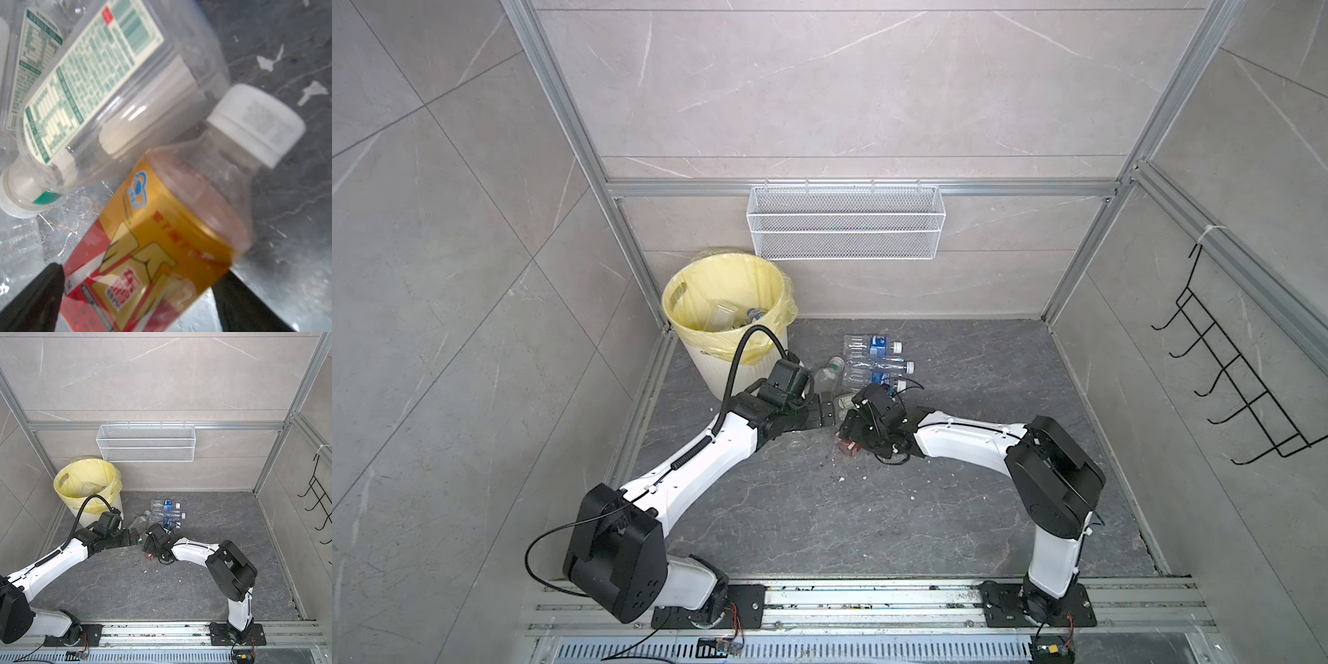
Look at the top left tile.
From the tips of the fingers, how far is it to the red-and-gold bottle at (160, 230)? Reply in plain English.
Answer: Straight-line range from the fingertips to the red-and-gold bottle at (160, 230): 0.042 meters.
